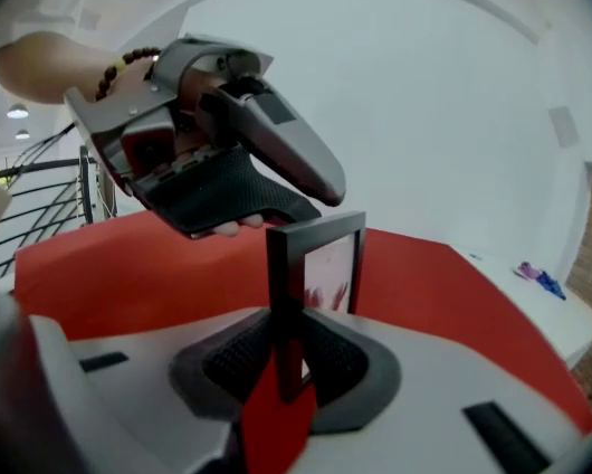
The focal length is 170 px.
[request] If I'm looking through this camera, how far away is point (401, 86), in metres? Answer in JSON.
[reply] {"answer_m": 0.464}
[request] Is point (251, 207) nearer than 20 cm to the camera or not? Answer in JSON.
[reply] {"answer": true}
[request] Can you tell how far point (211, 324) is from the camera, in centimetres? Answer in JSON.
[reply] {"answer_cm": 7.8}
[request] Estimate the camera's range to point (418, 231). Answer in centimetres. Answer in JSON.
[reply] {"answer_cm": 62.7}
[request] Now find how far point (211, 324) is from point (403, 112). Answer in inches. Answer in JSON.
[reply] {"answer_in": 32.2}
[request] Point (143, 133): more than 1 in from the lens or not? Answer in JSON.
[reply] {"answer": true}
